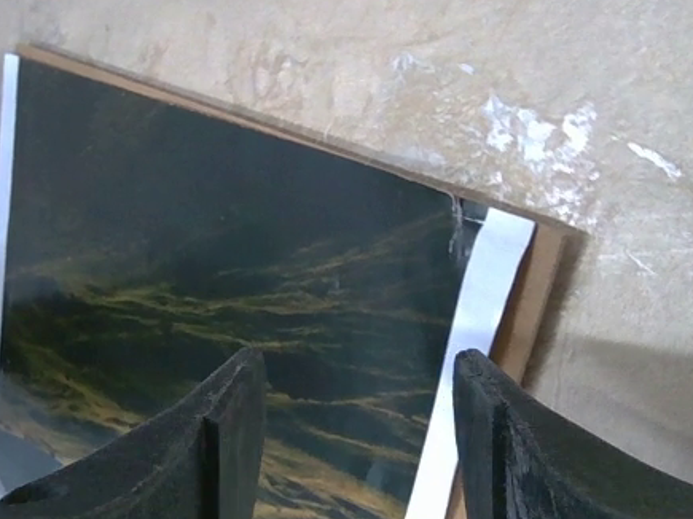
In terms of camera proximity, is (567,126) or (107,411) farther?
(107,411)

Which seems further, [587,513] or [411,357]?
[411,357]

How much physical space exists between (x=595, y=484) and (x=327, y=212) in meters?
0.14

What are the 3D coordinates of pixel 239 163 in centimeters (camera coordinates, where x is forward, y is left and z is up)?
(23.4, 3.5, 3.2)

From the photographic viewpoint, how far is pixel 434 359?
181 mm

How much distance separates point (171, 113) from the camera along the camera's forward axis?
0.853ft

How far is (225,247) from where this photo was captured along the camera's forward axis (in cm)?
24.1

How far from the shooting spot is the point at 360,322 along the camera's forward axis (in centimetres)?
20.0

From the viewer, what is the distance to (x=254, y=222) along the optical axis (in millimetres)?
230

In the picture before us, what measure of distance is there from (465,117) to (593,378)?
2.81 inches

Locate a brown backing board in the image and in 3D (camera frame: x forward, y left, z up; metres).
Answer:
[547,274], at (0.156, -0.046, -0.004)

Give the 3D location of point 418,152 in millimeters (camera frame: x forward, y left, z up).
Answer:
(187, -19, 29)

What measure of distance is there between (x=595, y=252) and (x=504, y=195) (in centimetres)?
2.7

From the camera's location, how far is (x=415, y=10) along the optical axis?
0.612ft

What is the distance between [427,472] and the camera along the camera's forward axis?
0.18 metres

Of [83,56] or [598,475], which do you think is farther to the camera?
[83,56]

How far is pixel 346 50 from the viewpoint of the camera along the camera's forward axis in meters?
0.20
